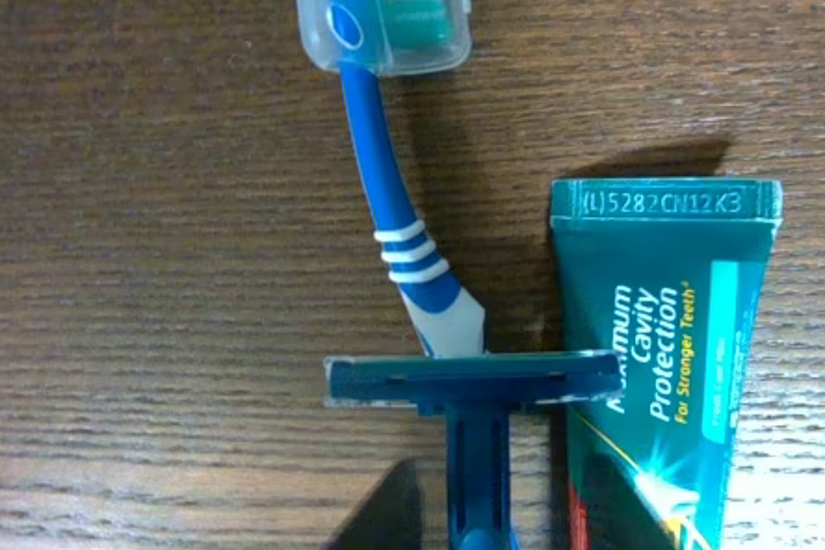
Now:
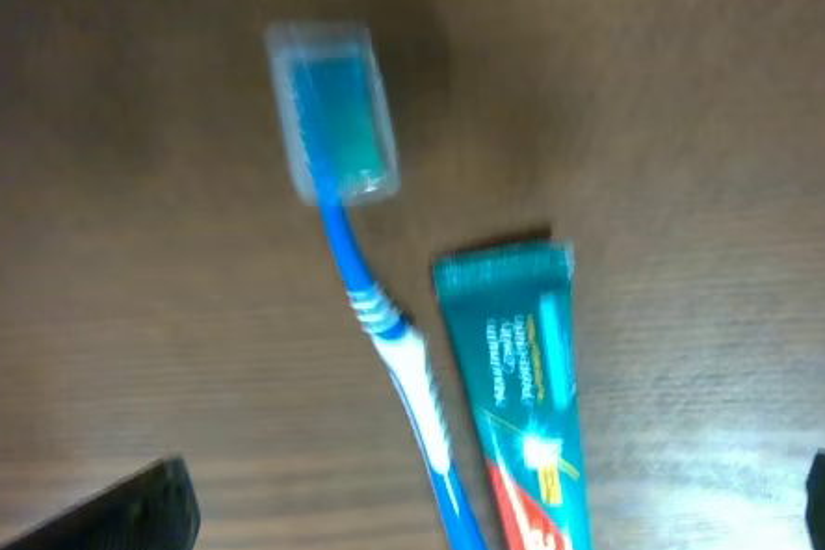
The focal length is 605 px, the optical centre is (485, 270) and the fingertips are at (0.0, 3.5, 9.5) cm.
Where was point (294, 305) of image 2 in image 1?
[299, 243]
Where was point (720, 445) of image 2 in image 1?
out of view
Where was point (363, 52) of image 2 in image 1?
out of view
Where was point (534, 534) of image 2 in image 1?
out of view
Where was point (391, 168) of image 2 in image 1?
[459, 13]
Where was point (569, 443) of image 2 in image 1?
[707, 503]
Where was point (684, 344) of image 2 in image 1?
out of view
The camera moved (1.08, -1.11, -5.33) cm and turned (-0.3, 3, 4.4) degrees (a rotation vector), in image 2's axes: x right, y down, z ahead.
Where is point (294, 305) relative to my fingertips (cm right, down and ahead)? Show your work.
Same point in image 1: (299, 243)
Lens distortion: small
Without the rotation = (299, 243) rotated by (0.3, -3, -4.4) degrees = (262, 255)
Disparity in y = 255 - 305 = -50 px
Pixels from centre = 255 - 270 = -15 px
Depth = (focal length * move down - pixels from centre * move ahead) / disparity = (605 * (-1.11) - (-15) * (-5.33)) / (-50) = (-671.55 - 79.95) / (-50) = -751.5 / (-50) = 15.0 cm
Right of the camera = (x - centre x) * depth / focal length = (294 - 485) * 15.0 / 605 = -4.7 cm
Down from the camera = (y - centre y) * depth / focal length = (305 - 270) * 15.0 / 605 = 0.9 cm
Offset = (right, down, depth) - fingertips = (-4.7, 0.9, 15.0) - (0.0, 3.5, 9.5) = (-4.7, -2.6, 5.5) cm
Between the fingers? no
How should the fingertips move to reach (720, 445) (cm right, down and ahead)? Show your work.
Same point in image 1: out of view, so can't triangulate
Depth by eye: about 16.2 cm
Right of the camera = (x - centre x) * depth / focal length = (720 - 485) * 16.2 / 605 = 6.3 cm
Down from the camera = (y - centre y) * depth / focal length = (445 - 270) * 16.2 / 605 = 4.7 cm
Offset = (right, down, depth) - fingertips = (6.3, 4.7, 16.2) - (0.0, 3.5, 9.5) = (6.3, 1.2, 6.7) cm
Between the fingers? no
